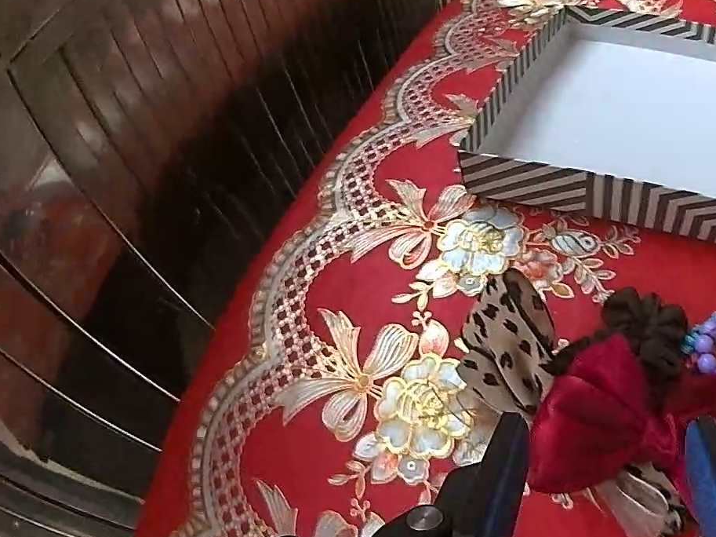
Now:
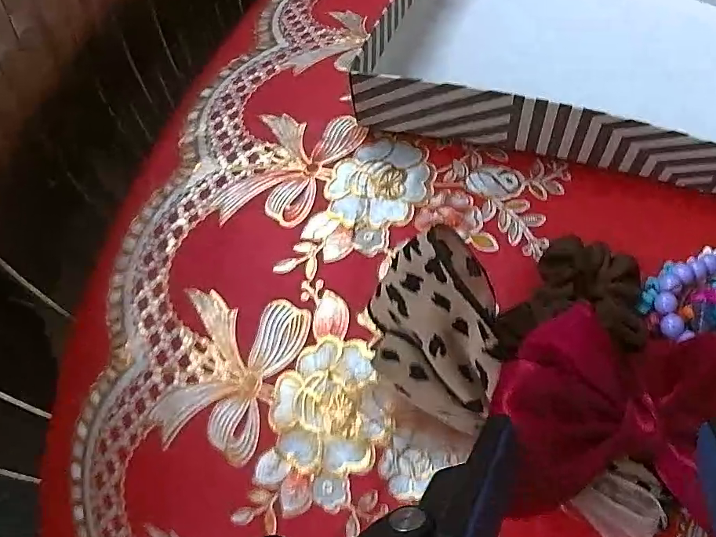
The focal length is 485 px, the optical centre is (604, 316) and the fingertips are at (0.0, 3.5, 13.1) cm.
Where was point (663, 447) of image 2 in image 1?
[678, 458]
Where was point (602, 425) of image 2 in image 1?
[625, 435]
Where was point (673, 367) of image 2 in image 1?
[700, 395]
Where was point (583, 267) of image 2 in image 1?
[637, 313]
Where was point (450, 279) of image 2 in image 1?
[517, 310]
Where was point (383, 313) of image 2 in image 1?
[470, 335]
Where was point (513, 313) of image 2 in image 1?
[575, 344]
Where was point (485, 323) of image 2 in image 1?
[542, 345]
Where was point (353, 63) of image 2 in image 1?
[461, 141]
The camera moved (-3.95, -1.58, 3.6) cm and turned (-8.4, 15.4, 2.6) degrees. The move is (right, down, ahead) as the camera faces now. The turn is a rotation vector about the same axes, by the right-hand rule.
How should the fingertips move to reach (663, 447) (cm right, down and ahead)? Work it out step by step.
Match in image 1: (678, 458)
Lens distortion: small
Without the rotation = (678, 458) rotated by (8.4, -15.4, -2.6) degrees = (551, 382)
Shift in x = 551 − 663 = -112 px
Pixels from centre = 551 − 604 = -53 px
Depth = (focal length × move right − pixels from centre × move ahead) / shift = (485 × (-3.95) − (-53) × 3.6) / (-112) = (-1915.75 − (-190.8)) / (-112) = -1724.95 / (-112) = 15.4 cm
Right of the camera = (x − centre x) × depth / focal length = (663 − 604) × 15.4 / 485 = 1.9 cm
Down from the camera = (y − centre y) × depth / focal length = (447 − 316) × 15.4 / 485 = 4.2 cm
Offset = (right, down, depth) − fingertips = (1.9, 4.2, 15.4) − (0.0, 3.5, 13.1) = (1.9, 0.7, 2.3) cm
Between the fingers? no
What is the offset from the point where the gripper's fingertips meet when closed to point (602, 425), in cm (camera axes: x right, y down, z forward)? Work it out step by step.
Match in image 1: (625, 435)
Lens distortion: small
Without the rotation = (625, 435) rotated by (8.4, -15.4, -2.6) degrees = (498, 365)
Shift in x = 498 − 602 = -104 px
Pixels from centre = 498 − 604 = -106 px
Depth = (focal length × move right − pixels from centre × move ahead) / shift = (485 × (-3.95) − (-106) × 3.6) / (-104) = (-1915.75 − (-381.6)) / (-104) = -1534.15 / (-104) = 14.8 cm
Right of the camera = (x − centre x) × depth / focal length = (602 − 604) × 14.8 / 485 = -0.1 cm
Down from the camera = (y − centre y) × depth / focal length = (425 − 316) × 14.8 / 485 = 3.3 cm
Offset = (right, down, depth) − fingertips = (-0.1, 3.3, 14.8) − (0.0, 3.5, 13.1) = (-0.1, -0.2, 1.7) cm
Between the fingers? no
